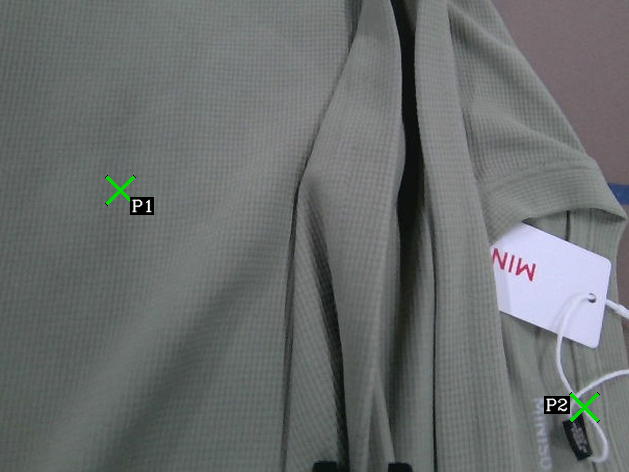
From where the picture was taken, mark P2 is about 18.4 cm away.
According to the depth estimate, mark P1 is 18.3 cm from the camera.
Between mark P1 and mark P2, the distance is 19.7 cm.
